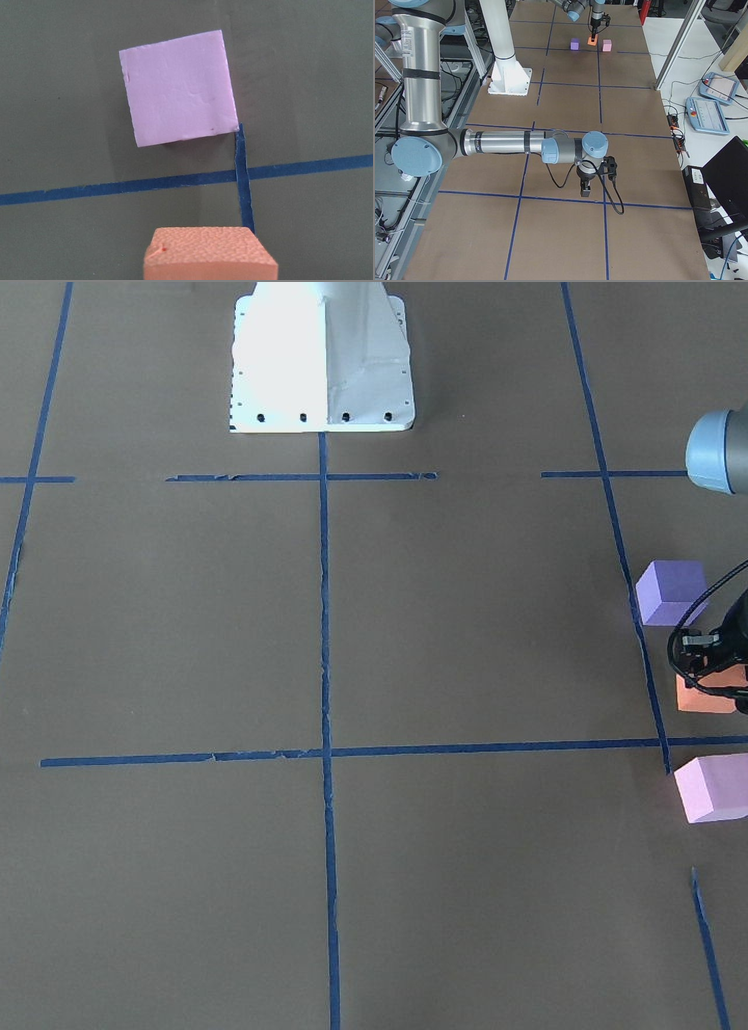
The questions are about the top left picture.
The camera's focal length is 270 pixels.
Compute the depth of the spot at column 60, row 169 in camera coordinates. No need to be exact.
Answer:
23 cm
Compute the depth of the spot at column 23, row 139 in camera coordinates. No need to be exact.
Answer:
23 cm
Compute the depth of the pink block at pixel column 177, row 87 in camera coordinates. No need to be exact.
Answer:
16 cm
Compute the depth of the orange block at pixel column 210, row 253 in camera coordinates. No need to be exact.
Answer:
10 cm
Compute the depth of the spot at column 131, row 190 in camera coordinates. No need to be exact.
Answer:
22 cm
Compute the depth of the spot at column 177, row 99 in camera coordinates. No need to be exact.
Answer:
16 cm
